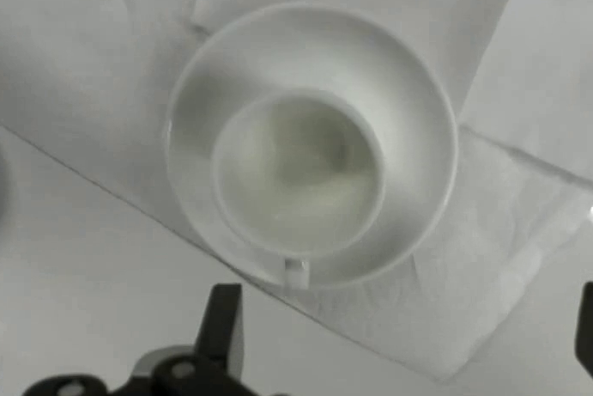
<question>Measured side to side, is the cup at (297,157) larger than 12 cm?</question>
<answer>No.</answer>
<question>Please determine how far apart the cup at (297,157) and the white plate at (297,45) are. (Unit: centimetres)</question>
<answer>4.7</answer>
